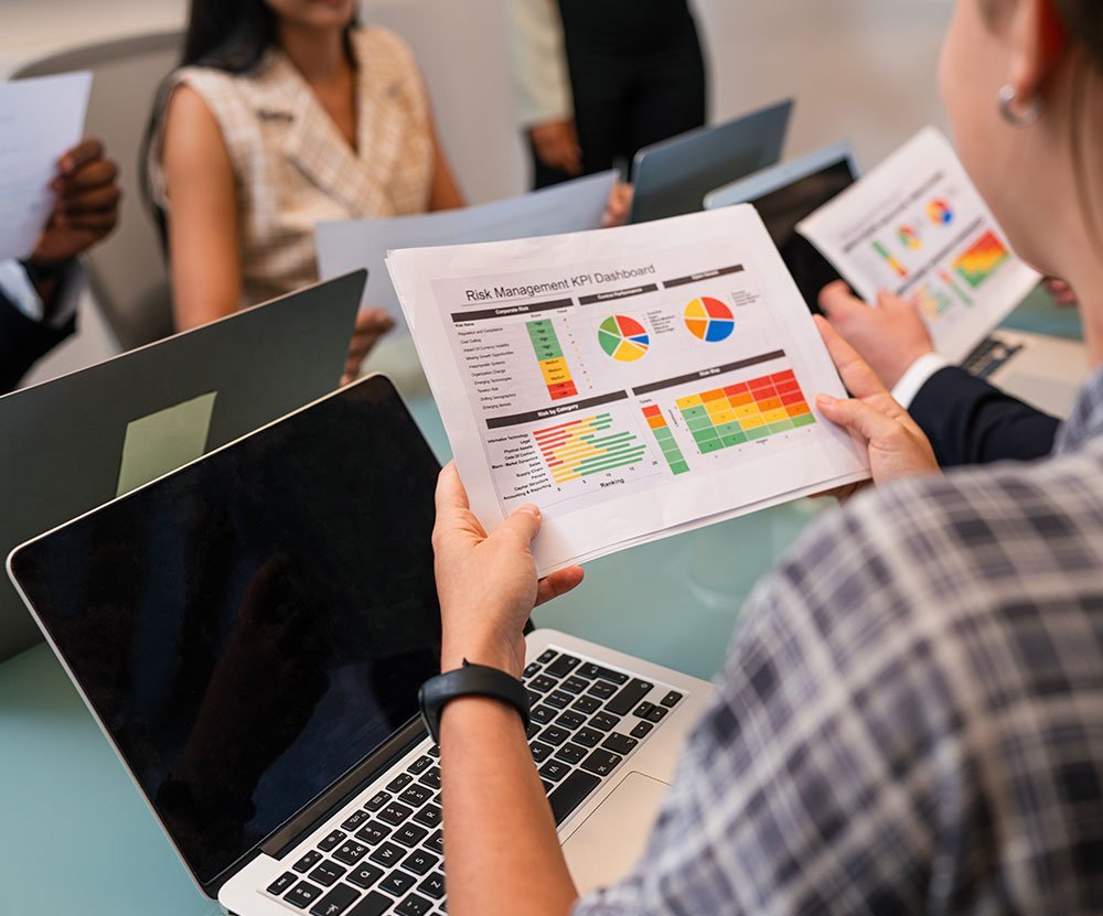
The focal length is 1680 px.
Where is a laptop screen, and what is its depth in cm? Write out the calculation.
Pixel: (255, 615)
Opposite edges: (145, 791), (396, 395)
Size in pixels = √((396 − 145)² + (791 − 395)²) = 469 px
Physical size ≈ 27.7 cm
Distance = focal length × physical size / size in pixels = 1680 × 27.7 / 469 = 99.2 cm
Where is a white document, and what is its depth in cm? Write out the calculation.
Pixel: (625, 378)
Opposite edges: (417, 345), (864, 451)
Size in pixels = √((864 − 417)² + (451 − 345)²) = 459 px
Physical size ≈ 28.7 cm
Distance = focal length × physical size / size in pixels = 1680 × 28.7 / 459 = 105.0 cm
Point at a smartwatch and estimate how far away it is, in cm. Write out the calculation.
Pixel: (470, 688)
Opposite edges: (418, 699), (524, 686)
Size in pixels = √((524 − 418)² + (699 − 686)²) = 107 px
Physical size ≈ 5.6 cm
Distance = focal length × physical size / size in pixels = 1680 × 5.6 / 107 = 87.9 cm
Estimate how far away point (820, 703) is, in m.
0.691
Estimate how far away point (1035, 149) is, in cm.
81.0
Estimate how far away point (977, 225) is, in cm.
151.0
